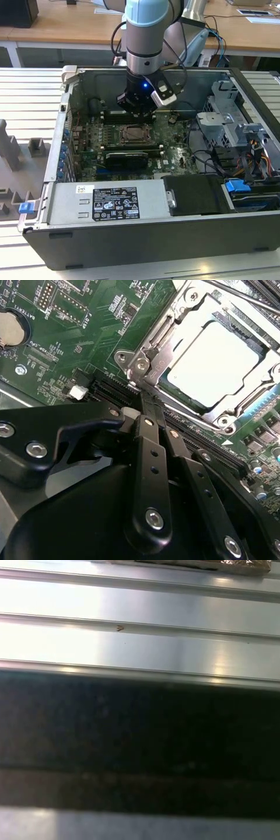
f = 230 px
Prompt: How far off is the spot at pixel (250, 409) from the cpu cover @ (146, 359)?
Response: 8.1 cm

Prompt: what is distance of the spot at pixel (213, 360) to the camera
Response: 13.6 cm

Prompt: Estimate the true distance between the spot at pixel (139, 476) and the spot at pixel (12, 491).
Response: 3.8 cm

